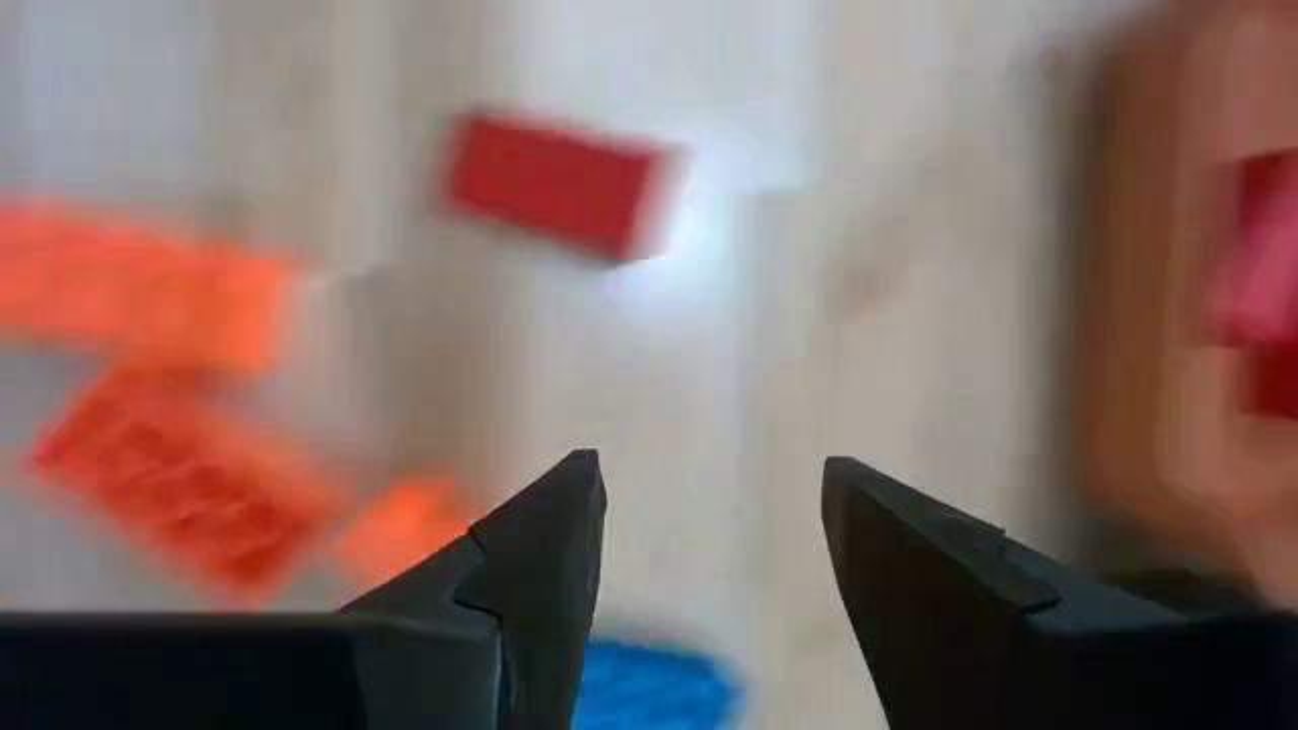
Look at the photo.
Question: I'm curious how long the red block at (548,179) is. I need it in centimetres.
Answer: About 6.0 centimetres

Question: Tell me if the red block at (548,179) would slide into a 4 centimetres opening without touching the sides.
Answer: Yes

